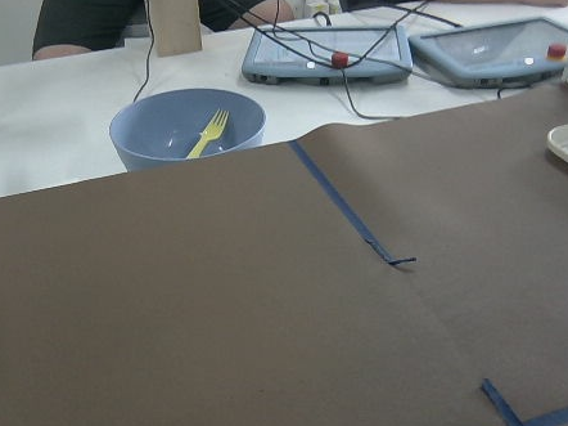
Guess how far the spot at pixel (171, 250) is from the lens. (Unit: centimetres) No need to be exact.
roughly 53cm
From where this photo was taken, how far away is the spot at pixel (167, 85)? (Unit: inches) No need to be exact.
roughly 42in
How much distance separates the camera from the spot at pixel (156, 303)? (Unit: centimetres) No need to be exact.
roughly 47cm
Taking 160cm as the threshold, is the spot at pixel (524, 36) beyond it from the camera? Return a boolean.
false
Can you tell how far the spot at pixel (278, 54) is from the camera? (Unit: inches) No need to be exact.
roughly 43in
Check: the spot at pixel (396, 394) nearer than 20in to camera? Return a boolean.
true
